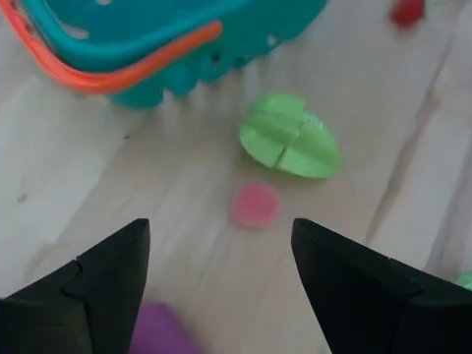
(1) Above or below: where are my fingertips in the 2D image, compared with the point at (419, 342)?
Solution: Above
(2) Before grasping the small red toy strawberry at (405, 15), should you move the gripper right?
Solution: Yes
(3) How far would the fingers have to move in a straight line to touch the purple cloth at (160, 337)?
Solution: 11.1 cm
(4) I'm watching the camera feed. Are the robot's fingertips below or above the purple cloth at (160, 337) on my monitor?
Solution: Above
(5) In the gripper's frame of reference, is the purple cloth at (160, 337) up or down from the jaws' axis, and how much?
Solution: 9.6 cm down
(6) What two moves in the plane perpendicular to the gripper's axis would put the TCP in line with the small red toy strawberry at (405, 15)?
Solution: 17.3 cm to the right and 9.7 cm up
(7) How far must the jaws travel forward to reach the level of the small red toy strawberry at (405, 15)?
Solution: 21.2 cm
